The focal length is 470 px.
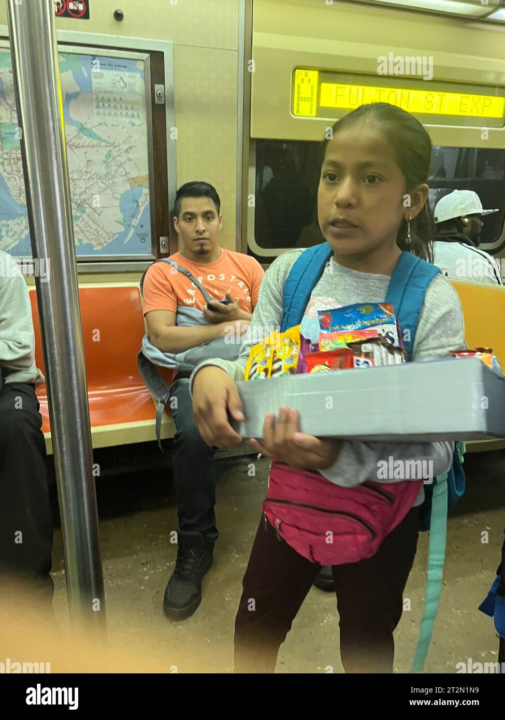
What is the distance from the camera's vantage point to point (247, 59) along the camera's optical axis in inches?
89.9

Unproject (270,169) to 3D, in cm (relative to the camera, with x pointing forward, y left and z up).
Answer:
(250, -10, 102)

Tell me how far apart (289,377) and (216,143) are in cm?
224

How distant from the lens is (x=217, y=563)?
1867 mm

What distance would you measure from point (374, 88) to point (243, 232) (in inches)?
40.7

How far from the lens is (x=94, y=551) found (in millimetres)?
452

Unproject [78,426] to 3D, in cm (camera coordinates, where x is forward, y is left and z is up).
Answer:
(41, 15, -6)

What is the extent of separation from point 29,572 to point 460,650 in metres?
1.36

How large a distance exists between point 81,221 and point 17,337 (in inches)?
33.6

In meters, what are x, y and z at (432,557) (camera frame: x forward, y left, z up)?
(0.75, -0.29, -0.32)

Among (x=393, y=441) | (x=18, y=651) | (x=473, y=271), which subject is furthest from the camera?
(x=473, y=271)

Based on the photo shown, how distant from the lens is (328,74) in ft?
7.80

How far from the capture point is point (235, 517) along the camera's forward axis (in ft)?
7.15

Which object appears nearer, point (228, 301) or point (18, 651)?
point (18, 651)

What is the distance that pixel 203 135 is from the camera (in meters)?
2.34

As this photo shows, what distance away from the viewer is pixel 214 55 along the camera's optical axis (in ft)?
7.37

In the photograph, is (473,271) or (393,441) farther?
(473,271)

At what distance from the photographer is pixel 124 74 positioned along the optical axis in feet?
7.02

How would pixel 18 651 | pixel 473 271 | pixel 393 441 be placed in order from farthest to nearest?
pixel 473 271
pixel 393 441
pixel 18 651

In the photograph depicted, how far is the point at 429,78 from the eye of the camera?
255cm

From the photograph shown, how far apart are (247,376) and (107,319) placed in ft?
6.02

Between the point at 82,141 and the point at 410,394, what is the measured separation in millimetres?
2264
